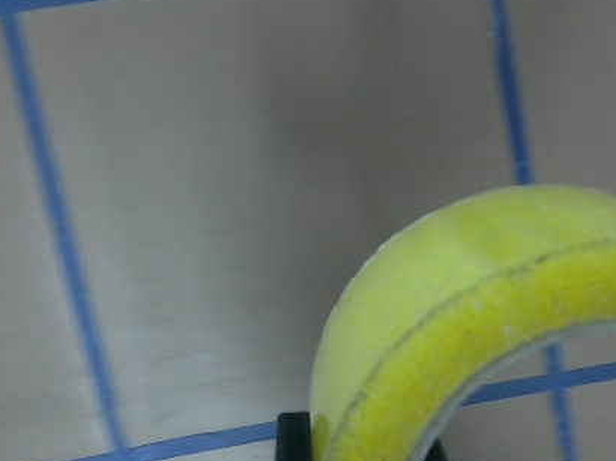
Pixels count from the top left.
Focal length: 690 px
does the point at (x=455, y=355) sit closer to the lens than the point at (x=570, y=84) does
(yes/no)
yes
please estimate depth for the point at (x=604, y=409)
38.2cm
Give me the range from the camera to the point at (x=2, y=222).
35.2cm
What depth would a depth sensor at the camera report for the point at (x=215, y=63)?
34.4cm
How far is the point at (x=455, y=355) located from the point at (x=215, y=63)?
25.9cm
